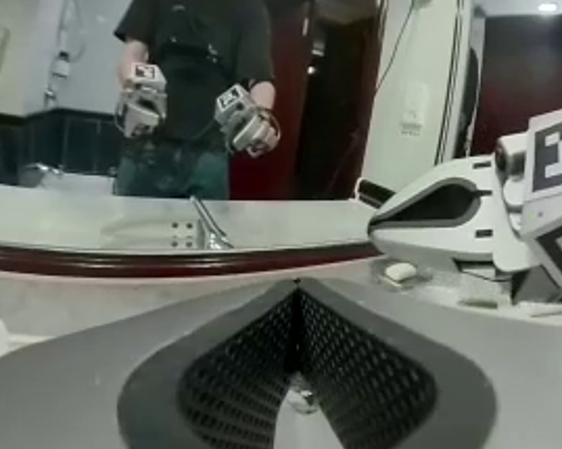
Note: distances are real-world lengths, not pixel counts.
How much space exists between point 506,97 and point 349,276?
1.755 m

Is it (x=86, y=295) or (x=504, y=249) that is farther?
(x=86, y=295)

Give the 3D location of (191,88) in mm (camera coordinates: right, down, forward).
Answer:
(-296, -421, 921)

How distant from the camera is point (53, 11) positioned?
1.289 meters

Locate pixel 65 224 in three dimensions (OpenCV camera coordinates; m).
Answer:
(-0.503, 0.026, 0.684)

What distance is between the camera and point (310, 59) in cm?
175.0

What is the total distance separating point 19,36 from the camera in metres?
1.112

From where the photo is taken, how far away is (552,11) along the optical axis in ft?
3.749

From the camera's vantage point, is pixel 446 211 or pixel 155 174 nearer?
pixel 446 211

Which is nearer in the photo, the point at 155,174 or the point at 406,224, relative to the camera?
the point at 406,224

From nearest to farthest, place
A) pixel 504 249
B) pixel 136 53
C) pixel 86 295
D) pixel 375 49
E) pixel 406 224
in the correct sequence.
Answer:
pixel 504 249 → pixel 406 224 → pixel 86 295 → pixel 136 53 → pixel 375 49

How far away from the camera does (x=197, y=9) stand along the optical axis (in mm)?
831

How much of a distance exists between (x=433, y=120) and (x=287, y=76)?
3.531ft

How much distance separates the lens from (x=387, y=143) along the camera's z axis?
1129mm

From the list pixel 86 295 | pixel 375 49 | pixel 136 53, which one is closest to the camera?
pixel 86 295

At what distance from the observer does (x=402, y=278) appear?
53.6 centimetres

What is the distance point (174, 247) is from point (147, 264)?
31.8 cm

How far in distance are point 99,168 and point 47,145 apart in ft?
1.391

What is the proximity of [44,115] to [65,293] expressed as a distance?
6.344 ft

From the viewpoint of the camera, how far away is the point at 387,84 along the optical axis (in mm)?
1094

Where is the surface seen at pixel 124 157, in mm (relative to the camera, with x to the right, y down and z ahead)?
(-527, -200, 986)

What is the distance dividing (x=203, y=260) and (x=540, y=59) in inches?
79.71

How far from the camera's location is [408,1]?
0.930m
